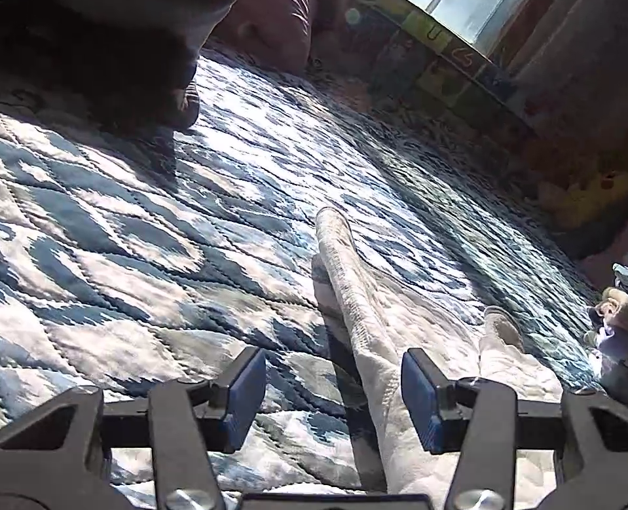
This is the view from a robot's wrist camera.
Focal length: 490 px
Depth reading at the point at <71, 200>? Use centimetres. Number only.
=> 26
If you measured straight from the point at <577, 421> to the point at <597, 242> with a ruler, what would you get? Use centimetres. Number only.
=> 179
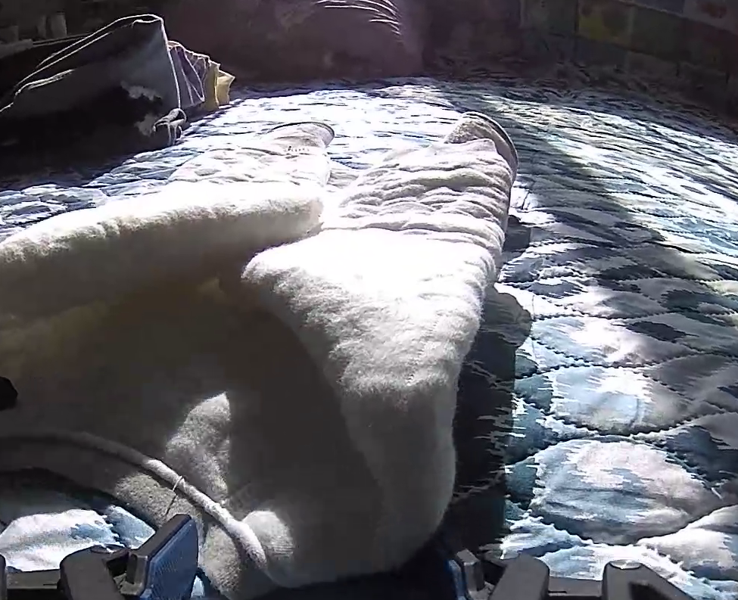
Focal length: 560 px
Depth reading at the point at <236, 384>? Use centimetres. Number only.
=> 16
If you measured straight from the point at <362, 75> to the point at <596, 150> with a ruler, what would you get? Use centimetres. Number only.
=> 79
